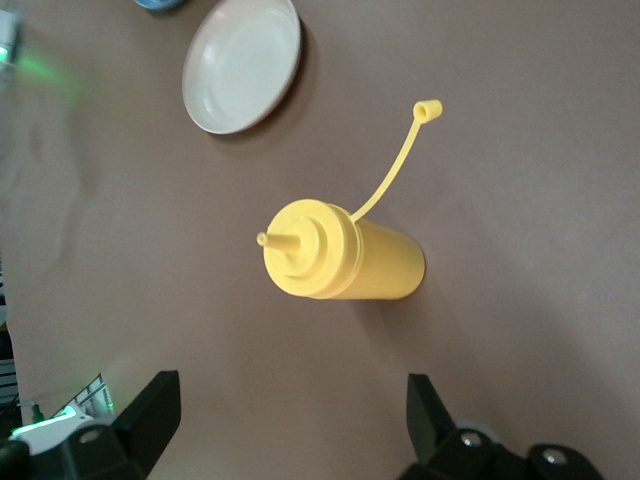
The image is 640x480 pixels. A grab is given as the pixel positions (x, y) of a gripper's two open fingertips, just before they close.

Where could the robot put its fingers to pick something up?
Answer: [[305, 192], [338, 299]]

